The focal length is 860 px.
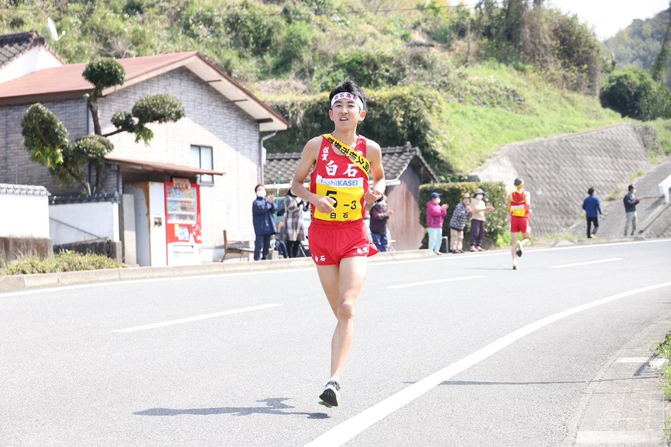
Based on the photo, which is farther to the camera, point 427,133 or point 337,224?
point 427,133

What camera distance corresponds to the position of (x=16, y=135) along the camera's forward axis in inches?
909

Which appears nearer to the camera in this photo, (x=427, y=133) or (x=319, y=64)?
(x=427, y=133)

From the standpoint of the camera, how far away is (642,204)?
123ft

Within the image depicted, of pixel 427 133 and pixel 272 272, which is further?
pixel 427 133

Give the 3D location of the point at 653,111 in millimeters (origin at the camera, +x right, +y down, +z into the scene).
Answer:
(21305, -7516, 57625)

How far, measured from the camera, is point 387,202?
30359 millimetres

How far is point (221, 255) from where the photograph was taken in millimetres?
25828

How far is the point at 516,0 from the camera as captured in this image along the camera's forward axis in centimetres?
5434

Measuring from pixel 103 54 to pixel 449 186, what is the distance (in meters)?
24.3

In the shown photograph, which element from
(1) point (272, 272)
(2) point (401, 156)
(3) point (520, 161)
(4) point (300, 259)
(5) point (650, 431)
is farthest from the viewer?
(3) point (520, 161)

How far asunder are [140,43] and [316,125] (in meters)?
13.3

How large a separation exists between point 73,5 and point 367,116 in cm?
2451

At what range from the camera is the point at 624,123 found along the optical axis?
5031cm

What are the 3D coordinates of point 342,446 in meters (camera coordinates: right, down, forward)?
(0.04, 1.15, 4.45)

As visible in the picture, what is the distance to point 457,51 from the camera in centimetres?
5588

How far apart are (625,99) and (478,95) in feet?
55.2

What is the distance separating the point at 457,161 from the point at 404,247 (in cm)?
625

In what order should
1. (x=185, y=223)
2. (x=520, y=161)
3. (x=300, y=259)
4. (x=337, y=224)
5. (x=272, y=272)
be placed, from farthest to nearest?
(x=520, y=161), (x=185, y=223), (x=300, y=259), (x=272, y=272), (x=337, y=224)

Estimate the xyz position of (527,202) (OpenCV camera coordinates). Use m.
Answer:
(3.93, -0.44, 17.61)

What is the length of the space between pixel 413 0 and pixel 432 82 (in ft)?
112

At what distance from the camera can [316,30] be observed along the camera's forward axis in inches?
2052

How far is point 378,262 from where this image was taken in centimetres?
2008
